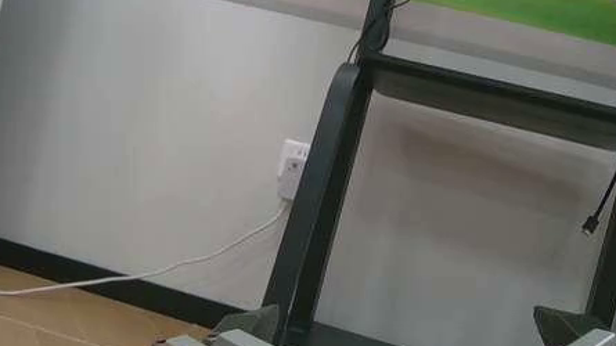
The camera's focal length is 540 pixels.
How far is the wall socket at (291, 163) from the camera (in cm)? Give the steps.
Actual span ≈ 12.3 cm
Opposite edges: (281, 197), (298, 142)
Apparent span = √((298 - 281)² + (197 - 142)²) = 58 px
Depth = focal length × actual span / apparent span = 540 × 12.3 / 58 = 114.5 cm
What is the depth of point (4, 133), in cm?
121.7
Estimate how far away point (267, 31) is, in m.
1.15
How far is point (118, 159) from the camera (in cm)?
118.8
